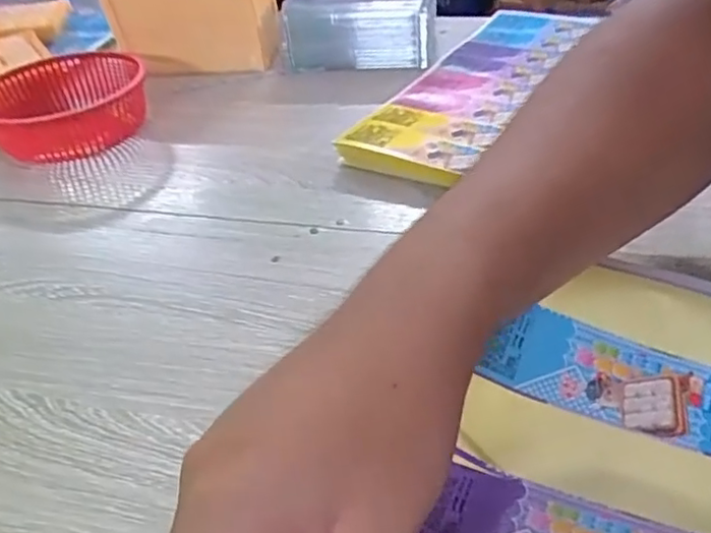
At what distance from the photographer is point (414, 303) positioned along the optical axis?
20.7 cm

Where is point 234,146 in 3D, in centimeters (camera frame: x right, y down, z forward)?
(-9.4, -9.3, 51.3)

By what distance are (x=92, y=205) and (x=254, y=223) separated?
0.126 metres

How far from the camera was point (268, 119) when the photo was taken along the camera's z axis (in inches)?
21.81

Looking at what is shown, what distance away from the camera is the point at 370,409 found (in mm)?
183

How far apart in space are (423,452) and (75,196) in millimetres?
369

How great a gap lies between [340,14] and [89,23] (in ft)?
1.206

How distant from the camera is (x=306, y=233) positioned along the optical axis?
40.7cm

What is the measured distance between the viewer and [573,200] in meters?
0.240

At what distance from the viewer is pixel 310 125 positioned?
1.737ft

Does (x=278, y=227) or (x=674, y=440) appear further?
(x=278, y=227)

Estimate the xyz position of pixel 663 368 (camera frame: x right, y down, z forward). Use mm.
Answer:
(135, 45, 280)

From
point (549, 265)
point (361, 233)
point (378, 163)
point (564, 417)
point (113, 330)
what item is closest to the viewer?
point (549, 265)

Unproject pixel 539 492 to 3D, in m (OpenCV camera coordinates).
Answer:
(0.072, 0.089, 0.250)

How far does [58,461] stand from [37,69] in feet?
1.383

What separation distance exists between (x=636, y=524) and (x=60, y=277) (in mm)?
340

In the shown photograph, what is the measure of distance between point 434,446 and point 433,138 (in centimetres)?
30.6

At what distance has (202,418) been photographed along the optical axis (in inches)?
11.73

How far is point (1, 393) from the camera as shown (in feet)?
1.062

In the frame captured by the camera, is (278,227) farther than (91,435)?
Yes

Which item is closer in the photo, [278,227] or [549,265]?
[549,265]

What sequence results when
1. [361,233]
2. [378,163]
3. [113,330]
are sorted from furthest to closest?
[378,163], [361,233], [113,330]

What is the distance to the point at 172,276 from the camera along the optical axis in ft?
1.266
